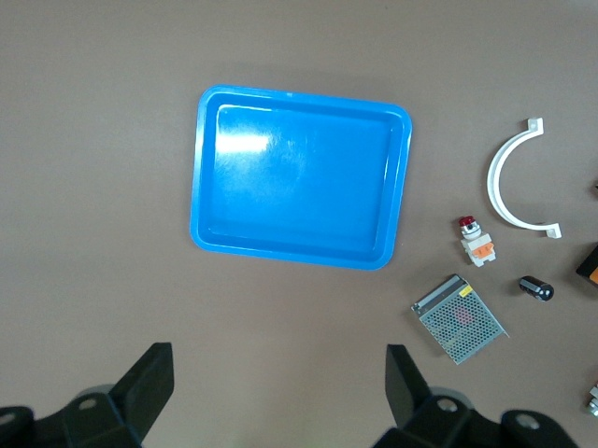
(1) Does the empty blue tray measure less than 60 centimetres from side to side? (Y/N)
Solution: Y
(2) Quick one: depth of the empty blue tray (centimeters)? Answer in a sentence.
Solution: The camera's distance to the empty blue tray comes out to 60.2 centimetres.
(3) Based on this photo, what's the distance between the capacitor @ (x=536, y=288) and the power supply @ (x=459, y=319) (centimeters)? Answer in a sentence.
Solution: The distance from the capacitor to the power supply is 13.2 centimetres.
(4) Distance of the power supply from the lens (centimeters)? Answer in a sentence.
Solution: In camera coordinates, the power supply has a depth of 59.6 centimetres.
